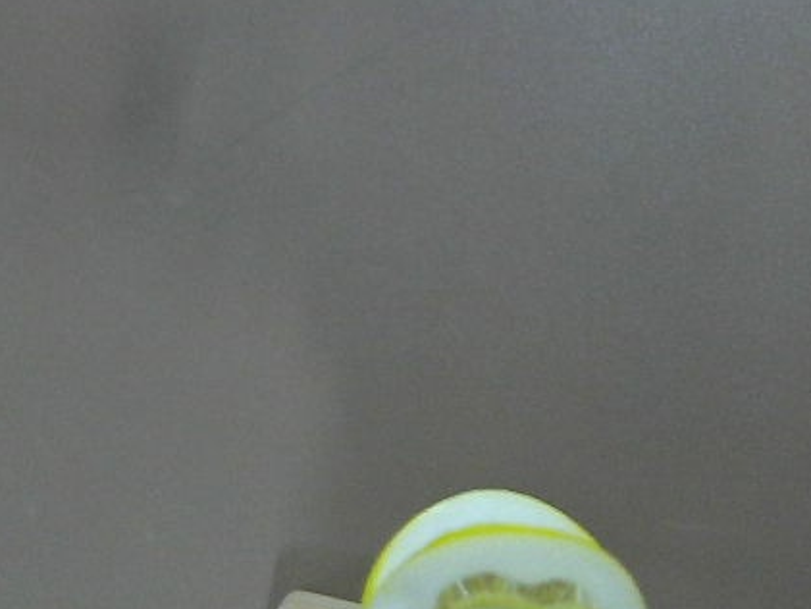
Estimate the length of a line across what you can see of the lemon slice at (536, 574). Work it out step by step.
Real span ≈ 4.0 cm
Endpoints: (370, 574), (628, 574)
Span in the image = 628 - 370 = 258 px
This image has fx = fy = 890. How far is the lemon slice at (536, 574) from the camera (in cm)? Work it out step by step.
Distance from the camera = focal length · real span / span in the image = 890 · 4.0 / 258 = 13.8 cm
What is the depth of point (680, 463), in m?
0.24
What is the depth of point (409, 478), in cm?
24.5
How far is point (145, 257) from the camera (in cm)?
25.8
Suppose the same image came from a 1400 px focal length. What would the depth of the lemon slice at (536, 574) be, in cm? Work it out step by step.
Distance from the camera = focal length · real span / span in the image = 1400 · 4.0 / 258 = 21.7 cm
